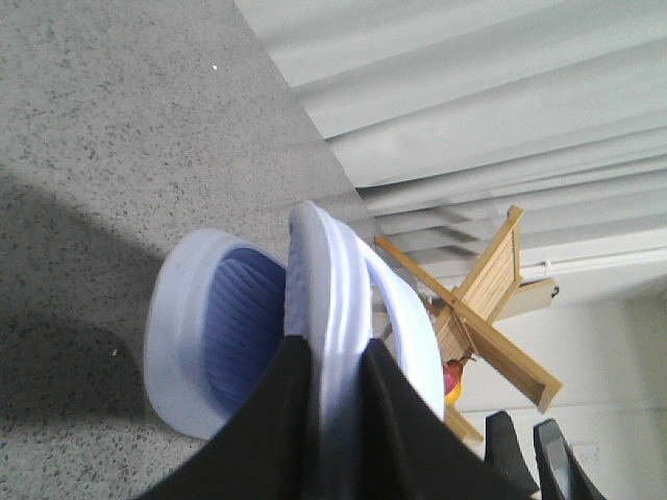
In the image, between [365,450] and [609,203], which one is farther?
[609,203]

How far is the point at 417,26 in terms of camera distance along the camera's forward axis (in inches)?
21.95

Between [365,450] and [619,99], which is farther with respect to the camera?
[619,99]

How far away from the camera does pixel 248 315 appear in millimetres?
192

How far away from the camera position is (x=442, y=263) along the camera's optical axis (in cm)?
123.4

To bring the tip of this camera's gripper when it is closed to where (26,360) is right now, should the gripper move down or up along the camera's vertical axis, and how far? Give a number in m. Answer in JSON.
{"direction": "down", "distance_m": 0.023}

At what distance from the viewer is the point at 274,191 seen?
20.28 inches

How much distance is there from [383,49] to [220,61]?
0.216 m

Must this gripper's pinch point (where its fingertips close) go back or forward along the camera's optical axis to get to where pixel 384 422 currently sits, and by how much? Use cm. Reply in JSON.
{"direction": "back", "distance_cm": 3.6}

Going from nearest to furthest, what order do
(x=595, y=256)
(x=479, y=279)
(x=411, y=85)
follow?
(x=411, y=85) → (x=479, y=279) → (x=595, y=256)

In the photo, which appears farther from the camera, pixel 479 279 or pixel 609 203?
pixel 609 203

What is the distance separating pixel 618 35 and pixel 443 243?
60.6 cm

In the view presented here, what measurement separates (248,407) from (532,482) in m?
0.382

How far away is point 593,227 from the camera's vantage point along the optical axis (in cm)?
110.0

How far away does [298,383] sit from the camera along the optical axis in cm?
9.0

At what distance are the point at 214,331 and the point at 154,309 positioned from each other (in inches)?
0.84

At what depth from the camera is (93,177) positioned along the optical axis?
0.908 feet

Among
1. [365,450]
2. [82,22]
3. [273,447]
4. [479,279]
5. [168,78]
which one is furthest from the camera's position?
[479,279]

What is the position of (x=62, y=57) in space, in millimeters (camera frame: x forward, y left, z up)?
(271, 143, 90)

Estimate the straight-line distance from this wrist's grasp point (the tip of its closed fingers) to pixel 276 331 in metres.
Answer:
0.086

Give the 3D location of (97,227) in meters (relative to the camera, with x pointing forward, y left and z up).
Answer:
(0.274, 0.126, 0.001)

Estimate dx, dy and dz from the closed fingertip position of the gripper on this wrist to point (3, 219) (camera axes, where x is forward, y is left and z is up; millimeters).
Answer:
(105, 141, 37)

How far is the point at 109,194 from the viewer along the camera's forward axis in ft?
0.942

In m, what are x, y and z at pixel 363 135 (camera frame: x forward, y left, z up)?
(0.744, -0.042, 0.135)

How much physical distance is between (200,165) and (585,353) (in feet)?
5.115

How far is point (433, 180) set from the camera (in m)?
0.895

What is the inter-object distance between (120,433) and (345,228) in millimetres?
206
